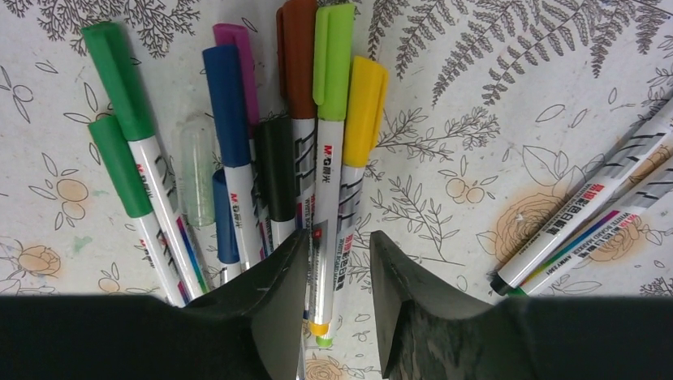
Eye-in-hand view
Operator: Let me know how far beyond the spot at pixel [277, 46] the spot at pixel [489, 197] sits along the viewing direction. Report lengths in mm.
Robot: How much farther the spot at pixel [489, 197] is than the spot at pixel [277, 46] from the camera: 27 mm.
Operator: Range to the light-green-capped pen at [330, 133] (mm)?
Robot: The light-green-capped pen at [330, 133] lies at roughly 133 mm from the camera.
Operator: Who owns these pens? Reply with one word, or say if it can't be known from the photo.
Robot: Unknown
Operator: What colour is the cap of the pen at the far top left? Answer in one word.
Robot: Green
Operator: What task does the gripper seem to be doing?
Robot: It seems to be picking up or sorting marker pens on a patterned surface.
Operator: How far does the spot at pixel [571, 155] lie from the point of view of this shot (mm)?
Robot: From the look of it, the spot at pixel [571, 155] is 154 mm from the camera.
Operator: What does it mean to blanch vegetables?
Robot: Boil briefly, then cool in ice water.
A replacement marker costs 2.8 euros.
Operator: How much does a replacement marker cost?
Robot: A replacement marker costs 2.8 euros.
